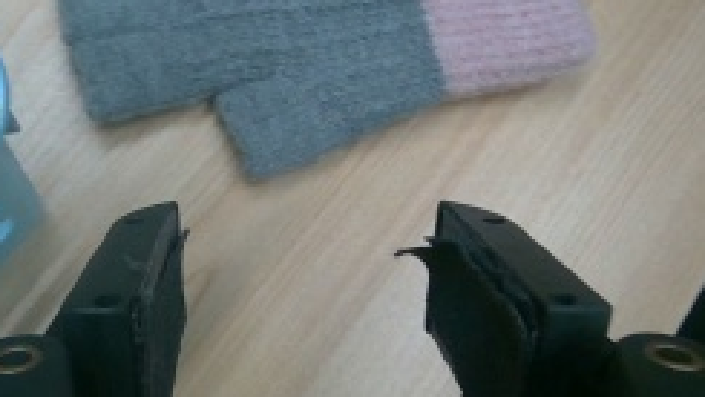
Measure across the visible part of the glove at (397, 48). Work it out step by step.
True size ≈ 16.6 cm
Endpoints: (70, 48), (591, 48)
Apparent size = 591 - 70 = 521 px
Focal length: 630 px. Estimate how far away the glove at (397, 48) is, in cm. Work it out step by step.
Distance = focal length · true size / apparent size = 630 · 16.6 / 521 = 20.1 cm
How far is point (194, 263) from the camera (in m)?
0.18
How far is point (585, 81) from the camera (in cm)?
20.5
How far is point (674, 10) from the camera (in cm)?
21.4
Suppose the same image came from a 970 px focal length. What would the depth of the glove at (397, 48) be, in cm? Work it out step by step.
Distance = focal length · true size / apparent size = 970 · 16.6 / 521 = 30.9 cm
